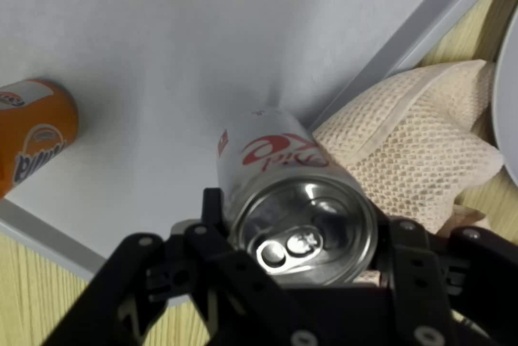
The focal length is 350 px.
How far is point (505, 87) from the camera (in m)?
0.23
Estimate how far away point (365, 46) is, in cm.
23.5
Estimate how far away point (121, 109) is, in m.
0.27
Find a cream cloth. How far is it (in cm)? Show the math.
Position in the image: (397, 137)
Edge pixels: (385, 80), (480, 184)
Apparent span = √((480 − 385)² + (184 − 80)²) = 141 px
Actual span ≈ 9.4 cm
Distance = focal length × actual span / apparent span = 350 × 9.4 / 141 = 23.3 cm
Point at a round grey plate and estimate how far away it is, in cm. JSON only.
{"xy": [506, 90], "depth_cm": 23.4}
